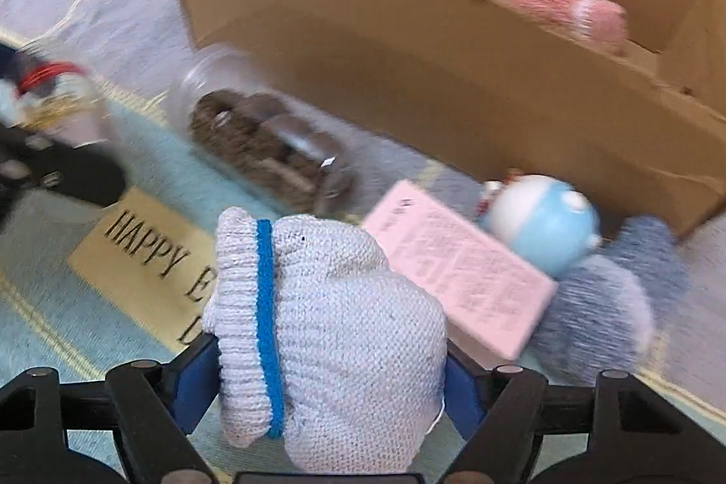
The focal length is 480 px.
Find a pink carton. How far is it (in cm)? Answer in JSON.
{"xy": [493, 295], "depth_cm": 16.8}
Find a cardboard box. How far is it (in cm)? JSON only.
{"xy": [396, 48], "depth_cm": 18.3}
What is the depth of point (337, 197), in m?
0.20
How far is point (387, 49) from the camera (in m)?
0.19
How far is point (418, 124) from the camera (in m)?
0.22
